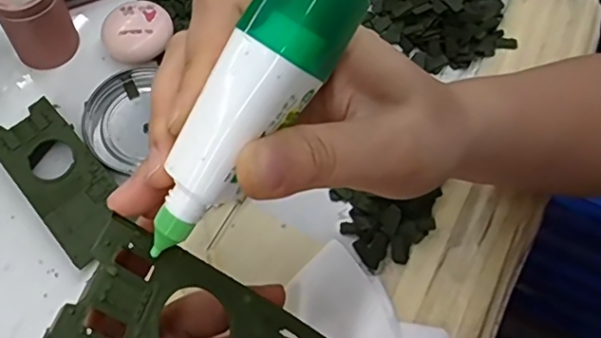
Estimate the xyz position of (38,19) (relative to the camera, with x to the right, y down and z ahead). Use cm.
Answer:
(-16.5, -9.4, 31.8)

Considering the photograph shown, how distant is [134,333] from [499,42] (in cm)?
32.2

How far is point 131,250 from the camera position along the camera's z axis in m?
0.172

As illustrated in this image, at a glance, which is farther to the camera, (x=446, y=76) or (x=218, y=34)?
(x=446, y=76)

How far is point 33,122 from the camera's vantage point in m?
0.319

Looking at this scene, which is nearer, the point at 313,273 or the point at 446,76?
the point at 313,273

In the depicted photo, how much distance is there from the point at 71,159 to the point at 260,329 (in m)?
0.185

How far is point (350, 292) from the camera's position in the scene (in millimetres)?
309

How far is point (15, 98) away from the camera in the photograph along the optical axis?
352 millimetres

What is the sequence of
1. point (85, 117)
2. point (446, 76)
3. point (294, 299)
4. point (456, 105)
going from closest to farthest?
1. point (456, 105)
2. point (294, 299)
3. point (85, 117)
4. point (446, 76)

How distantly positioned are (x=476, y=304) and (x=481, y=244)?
3.4 cm

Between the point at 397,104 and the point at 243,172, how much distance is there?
0.213ft

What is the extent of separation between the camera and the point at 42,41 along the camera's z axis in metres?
0.336

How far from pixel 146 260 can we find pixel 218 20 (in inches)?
3.11

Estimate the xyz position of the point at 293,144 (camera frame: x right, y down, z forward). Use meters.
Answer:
(-0.002, -0.007, 0.160)

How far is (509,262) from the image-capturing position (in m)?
0.342

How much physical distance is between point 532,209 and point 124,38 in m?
0.270

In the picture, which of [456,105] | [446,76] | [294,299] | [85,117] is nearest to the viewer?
[456,105]

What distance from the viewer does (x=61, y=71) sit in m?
0.365

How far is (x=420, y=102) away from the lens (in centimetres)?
19.0

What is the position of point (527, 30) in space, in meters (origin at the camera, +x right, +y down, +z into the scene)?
(0.152, -0.096, 0.398)

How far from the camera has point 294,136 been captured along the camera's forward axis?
162 millimetres
